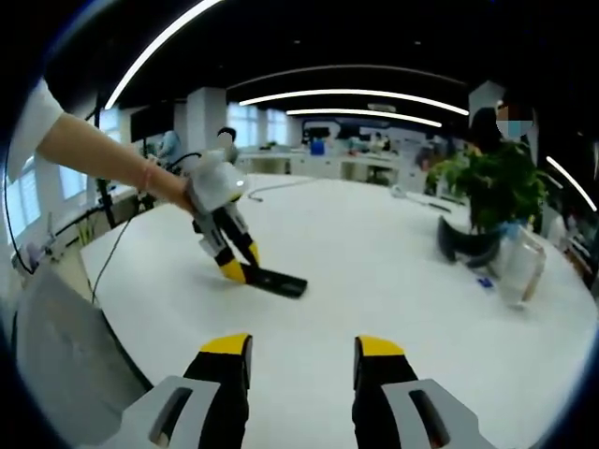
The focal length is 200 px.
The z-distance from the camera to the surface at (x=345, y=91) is 3.6 m.
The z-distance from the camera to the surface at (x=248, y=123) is 4.4 m.
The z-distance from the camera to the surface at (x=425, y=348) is 0.2 m.
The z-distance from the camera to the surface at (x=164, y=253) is 0.4 m.
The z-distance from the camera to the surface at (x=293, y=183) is 1.0 m.
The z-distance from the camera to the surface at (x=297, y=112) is 4.6 m.
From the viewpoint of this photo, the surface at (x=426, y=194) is 2.1 m away.
